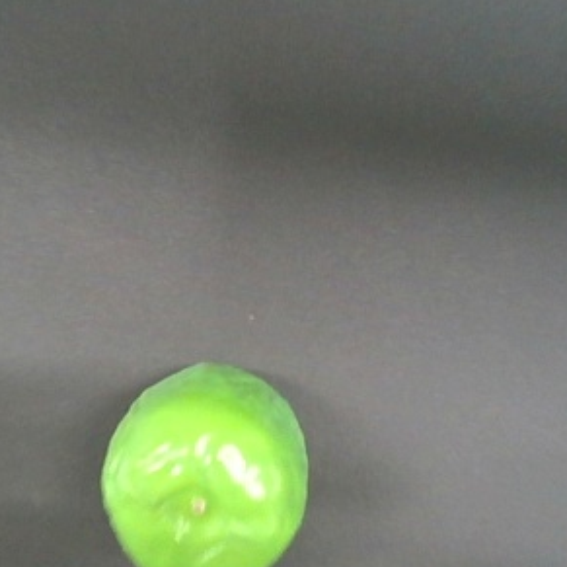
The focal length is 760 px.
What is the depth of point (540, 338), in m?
0.30
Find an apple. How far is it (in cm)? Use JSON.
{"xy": [203, 470], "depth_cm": 24.0}
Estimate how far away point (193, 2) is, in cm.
28.9
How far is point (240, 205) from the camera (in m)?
0.30
